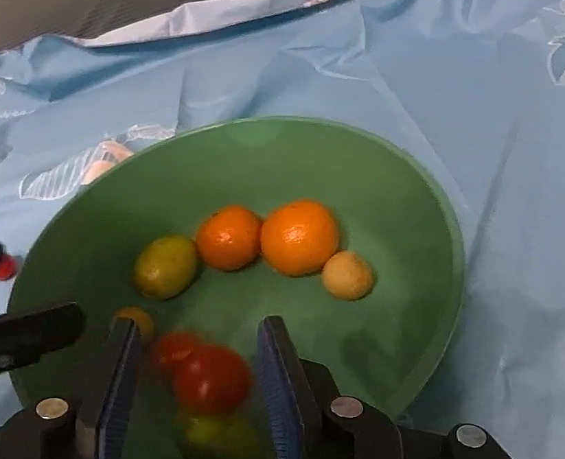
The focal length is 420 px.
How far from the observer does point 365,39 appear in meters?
0.44

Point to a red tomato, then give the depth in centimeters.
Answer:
(212, 377), 16.0 centimeters

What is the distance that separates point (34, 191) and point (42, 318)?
0.26 meters

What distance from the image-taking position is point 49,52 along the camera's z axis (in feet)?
1.61

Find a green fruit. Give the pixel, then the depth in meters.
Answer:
(219,439), 0.157 meters

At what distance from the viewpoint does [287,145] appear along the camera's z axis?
0.24 m

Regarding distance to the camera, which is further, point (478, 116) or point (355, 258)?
point (478, 116)

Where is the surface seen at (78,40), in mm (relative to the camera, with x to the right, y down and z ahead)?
(-278, -270, 503)

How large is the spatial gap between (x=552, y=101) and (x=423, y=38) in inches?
7.23

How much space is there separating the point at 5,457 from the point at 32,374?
0.368 ft

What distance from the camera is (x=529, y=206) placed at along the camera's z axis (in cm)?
25.9

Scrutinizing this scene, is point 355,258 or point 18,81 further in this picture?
point 18,81

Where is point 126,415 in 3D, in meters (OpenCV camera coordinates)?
(-0.034, 0.043, 0.084)

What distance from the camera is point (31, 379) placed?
145mm

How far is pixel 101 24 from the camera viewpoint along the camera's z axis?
51.9 cm

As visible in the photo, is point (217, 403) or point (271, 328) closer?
point (271, 328)

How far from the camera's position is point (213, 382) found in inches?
6.25

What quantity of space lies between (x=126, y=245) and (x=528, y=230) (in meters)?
0.26

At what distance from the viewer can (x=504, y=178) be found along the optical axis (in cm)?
28.0
